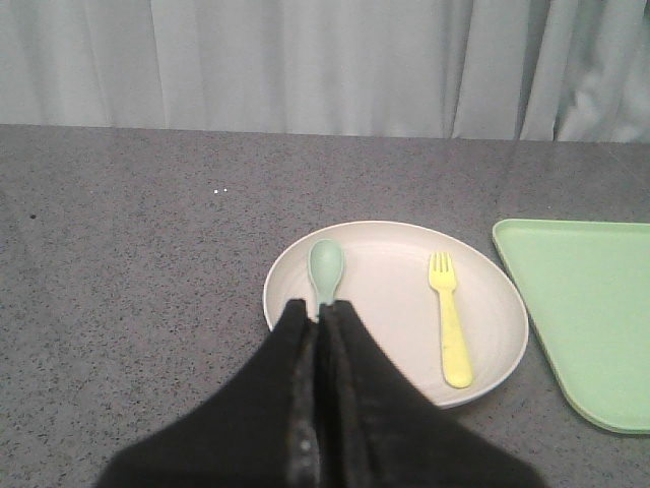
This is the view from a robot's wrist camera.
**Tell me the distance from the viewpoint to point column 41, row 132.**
0.74m

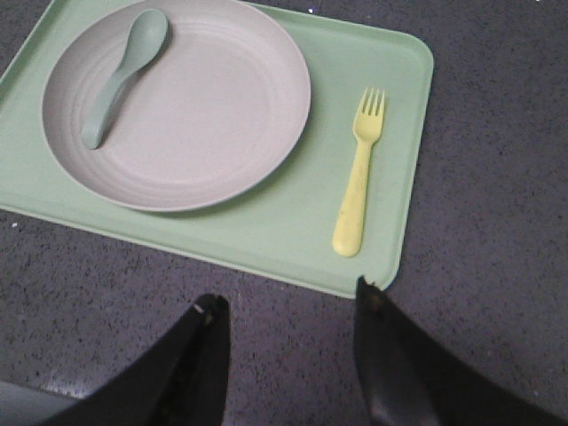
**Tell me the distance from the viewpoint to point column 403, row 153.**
0.38m

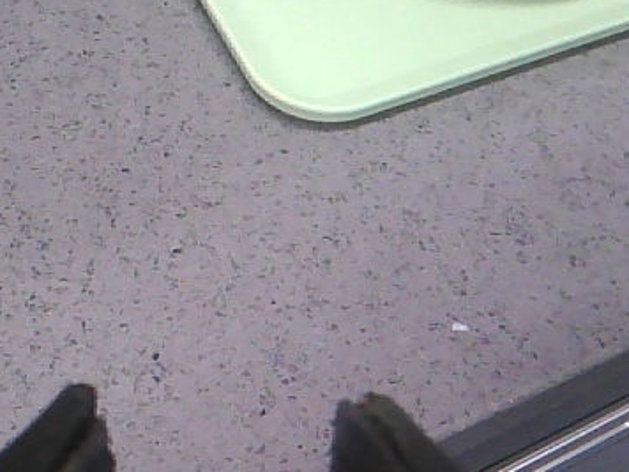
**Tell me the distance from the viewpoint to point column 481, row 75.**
0.36m

